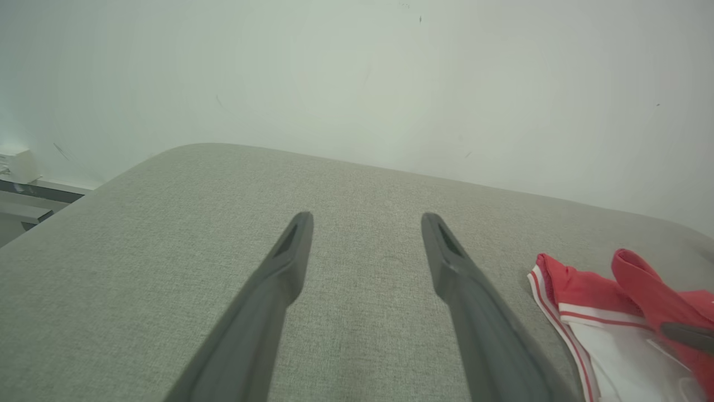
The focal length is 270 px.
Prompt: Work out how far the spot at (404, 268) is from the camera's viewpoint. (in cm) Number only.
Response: 25.5

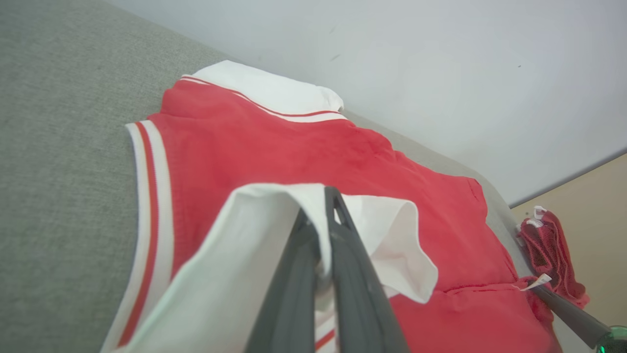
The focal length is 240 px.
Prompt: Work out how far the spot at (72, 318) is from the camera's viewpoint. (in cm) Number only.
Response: 8.3

